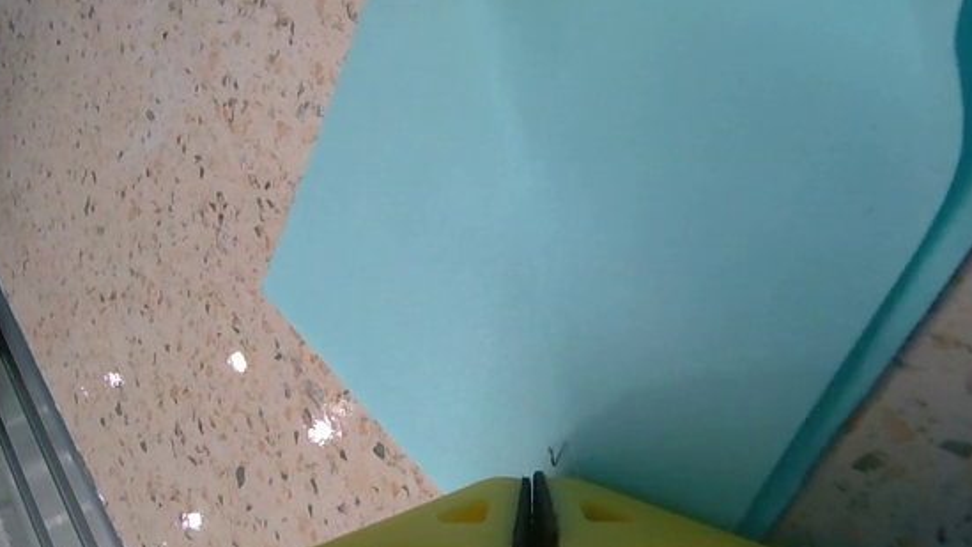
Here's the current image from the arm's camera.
### In this image, is the sheet near [664, 177] less than 2 cm from the tips of the fingers?
No

### From where this photo was taken, how far away is the rail near [27, 533] (cm)?
23.4 cm

### vertical distance from gripper axis to the rail near [27, 533] (gripper frame) (cm)?
11.7 cm down

### Determine whether the rail near [27, 533] is positioned to the right of the gripper in the frame.
No

